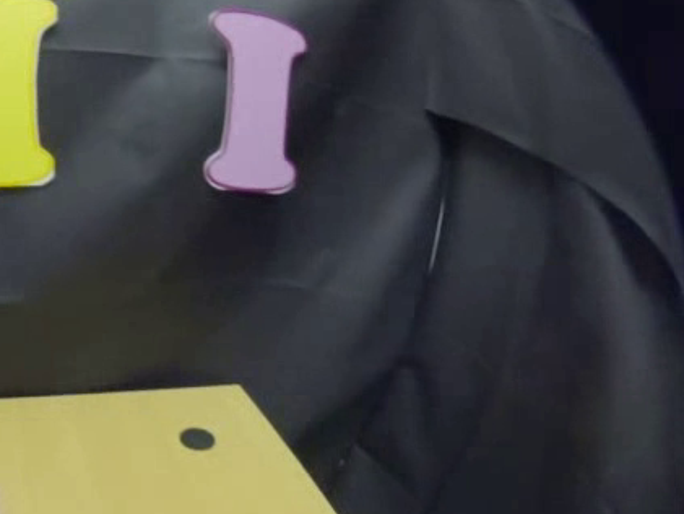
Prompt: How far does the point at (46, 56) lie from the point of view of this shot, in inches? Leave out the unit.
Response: 21.8

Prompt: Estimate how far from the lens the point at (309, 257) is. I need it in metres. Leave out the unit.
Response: 0.857

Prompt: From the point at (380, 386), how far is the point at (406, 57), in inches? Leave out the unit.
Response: 29.2

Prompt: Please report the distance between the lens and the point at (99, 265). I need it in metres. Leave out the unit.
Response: 0.645

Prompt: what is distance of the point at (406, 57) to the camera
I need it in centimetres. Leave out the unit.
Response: 92.6

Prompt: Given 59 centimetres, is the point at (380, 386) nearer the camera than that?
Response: Nope.

